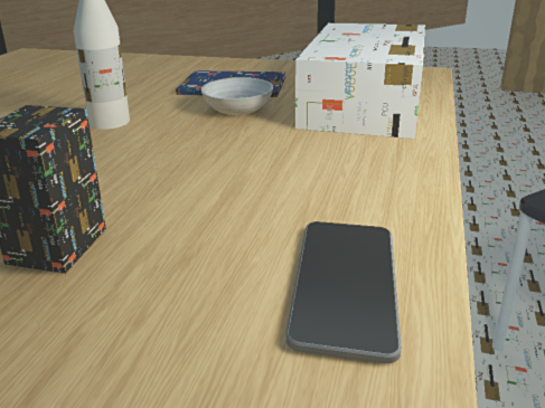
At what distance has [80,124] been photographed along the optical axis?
432mm

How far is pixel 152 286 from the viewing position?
42.7 cm

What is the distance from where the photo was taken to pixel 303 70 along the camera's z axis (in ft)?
2.225

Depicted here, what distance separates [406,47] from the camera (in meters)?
0.715

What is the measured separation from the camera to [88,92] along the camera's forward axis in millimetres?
707

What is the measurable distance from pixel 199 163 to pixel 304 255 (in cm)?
23.0

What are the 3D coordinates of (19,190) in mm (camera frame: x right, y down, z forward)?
(-202, -11, 406)

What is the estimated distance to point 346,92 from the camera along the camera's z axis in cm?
67.8

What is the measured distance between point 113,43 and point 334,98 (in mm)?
308

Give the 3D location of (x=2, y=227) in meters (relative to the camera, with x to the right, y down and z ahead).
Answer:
(-0.227, 0.020, 0.430)

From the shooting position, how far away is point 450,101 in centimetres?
81.4

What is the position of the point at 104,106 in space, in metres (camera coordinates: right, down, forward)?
(-0.236, -0.137, 0.715)

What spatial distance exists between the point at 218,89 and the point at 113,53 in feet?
0.599

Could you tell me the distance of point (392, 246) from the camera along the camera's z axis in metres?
0.464

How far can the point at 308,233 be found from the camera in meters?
0.480
